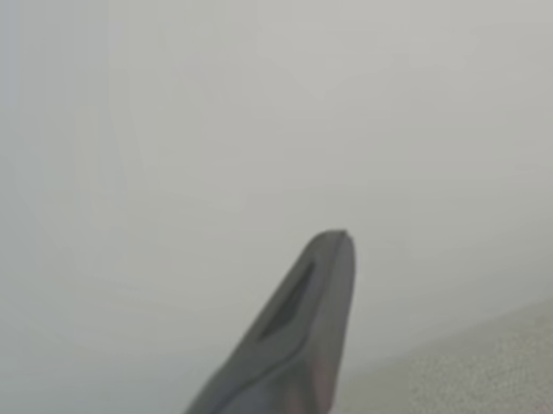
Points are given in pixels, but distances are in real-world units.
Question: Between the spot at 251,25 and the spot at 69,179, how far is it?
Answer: about 16.9 cm

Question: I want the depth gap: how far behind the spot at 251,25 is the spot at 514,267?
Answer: about 13.1 cm

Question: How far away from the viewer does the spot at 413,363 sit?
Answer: about 40.1 cm

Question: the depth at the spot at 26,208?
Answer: about 53.1 cm

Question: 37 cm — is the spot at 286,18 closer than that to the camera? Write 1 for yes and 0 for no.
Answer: 0

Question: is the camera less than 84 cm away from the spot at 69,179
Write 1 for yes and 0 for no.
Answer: 1

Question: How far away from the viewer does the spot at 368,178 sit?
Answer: about 55.1 cm

